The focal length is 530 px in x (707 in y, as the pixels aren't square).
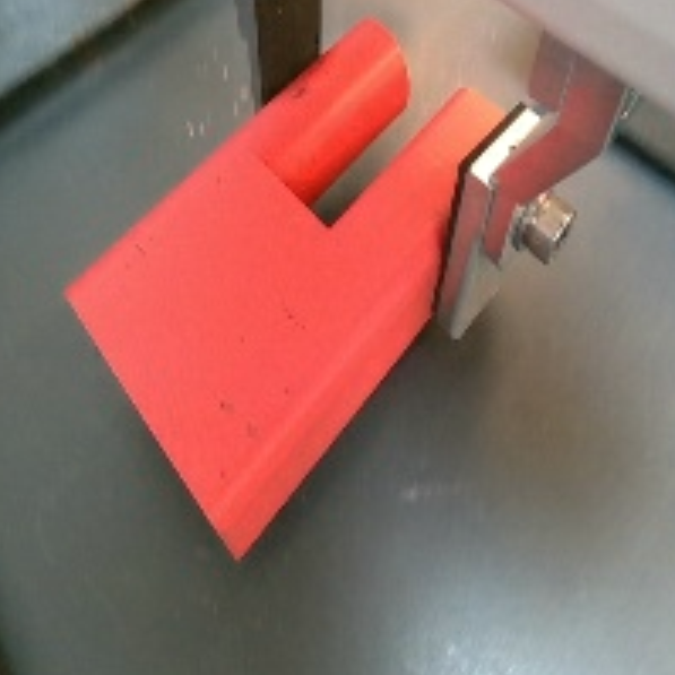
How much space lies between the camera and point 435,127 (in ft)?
0.475

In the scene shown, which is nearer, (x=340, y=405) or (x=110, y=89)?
(x=340, y=405)

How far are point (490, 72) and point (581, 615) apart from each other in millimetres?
142

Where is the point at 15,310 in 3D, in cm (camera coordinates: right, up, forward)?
(-9.8, 0.6, 16.0)

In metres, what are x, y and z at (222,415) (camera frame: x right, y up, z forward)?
(-0.025, -0.013, 0.115)

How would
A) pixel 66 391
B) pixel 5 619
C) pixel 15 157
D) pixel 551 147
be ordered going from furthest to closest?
pixel 15 157, pixel 66 391, pixel 5 619, pixel 551 147

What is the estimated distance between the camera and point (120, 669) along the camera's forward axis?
121 millimetres

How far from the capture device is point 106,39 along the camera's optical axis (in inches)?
8.03

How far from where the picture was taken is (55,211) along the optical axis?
17.4cm

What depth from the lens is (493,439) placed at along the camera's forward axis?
0.459ft

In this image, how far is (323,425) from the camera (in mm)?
123

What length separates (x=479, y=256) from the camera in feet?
0.410

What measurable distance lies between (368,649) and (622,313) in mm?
101

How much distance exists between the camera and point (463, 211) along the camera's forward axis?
118 millimetres

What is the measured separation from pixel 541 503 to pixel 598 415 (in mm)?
26

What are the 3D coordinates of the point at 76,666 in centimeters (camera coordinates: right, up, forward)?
(-5.9, -5.6, 12.1)

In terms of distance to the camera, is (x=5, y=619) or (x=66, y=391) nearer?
(x=5, y=619)

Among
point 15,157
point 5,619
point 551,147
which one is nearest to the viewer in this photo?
point 551,147

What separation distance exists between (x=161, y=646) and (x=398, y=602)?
5.5 centimetres

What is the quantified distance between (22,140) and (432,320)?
0.154 meters

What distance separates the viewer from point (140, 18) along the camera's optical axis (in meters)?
0.210

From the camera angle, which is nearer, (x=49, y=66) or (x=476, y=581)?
(x=476, y=581)
